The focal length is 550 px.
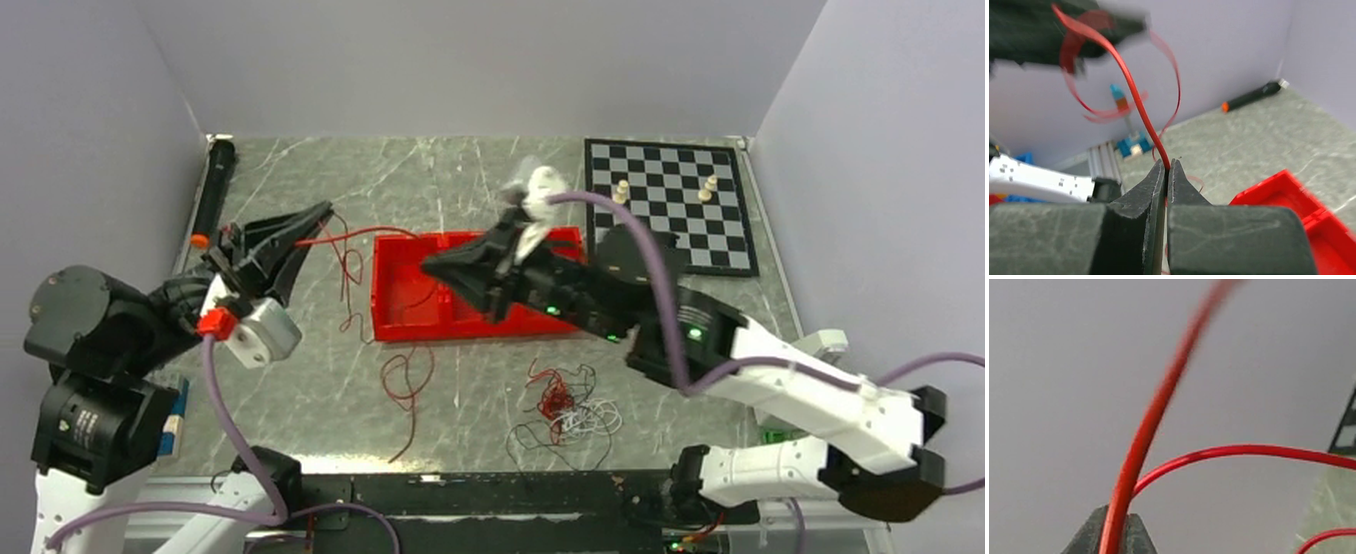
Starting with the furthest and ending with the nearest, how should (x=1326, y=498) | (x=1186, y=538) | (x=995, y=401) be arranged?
1. (x=1326, y=498)
2. (x=1186, y=538)
3. (x=995, y=401)

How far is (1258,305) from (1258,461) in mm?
261

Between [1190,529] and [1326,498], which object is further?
[1326,498]

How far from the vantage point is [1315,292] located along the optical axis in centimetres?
99.4

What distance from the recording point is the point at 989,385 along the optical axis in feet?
2.321

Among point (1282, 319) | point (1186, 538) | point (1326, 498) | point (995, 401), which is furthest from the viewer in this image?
point (1282, 319)

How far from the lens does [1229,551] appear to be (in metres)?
0.836

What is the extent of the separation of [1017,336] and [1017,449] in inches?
6.00

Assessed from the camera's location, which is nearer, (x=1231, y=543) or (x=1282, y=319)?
(x=1231, y=543)

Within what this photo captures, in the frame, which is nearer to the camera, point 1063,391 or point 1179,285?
point 1063,391

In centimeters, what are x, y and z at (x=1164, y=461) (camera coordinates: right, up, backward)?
(-1.3, -6.8, -81.3)

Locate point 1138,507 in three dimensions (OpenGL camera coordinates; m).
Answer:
(-0.049, -0.132, -0.784)

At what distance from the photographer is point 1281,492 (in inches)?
35.20

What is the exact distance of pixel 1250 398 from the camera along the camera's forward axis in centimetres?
89.8

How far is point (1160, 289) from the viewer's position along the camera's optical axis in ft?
2.786

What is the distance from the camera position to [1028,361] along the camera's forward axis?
0.737 meters

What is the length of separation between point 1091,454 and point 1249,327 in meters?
0.348

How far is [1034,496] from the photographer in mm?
715

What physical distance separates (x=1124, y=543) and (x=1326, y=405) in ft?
2.925

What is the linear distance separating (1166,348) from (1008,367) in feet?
0.800

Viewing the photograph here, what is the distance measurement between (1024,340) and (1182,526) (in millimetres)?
350

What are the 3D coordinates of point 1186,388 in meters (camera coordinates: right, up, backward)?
(0.020, 0.041, -0.849)

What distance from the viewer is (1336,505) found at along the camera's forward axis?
33.38 inches
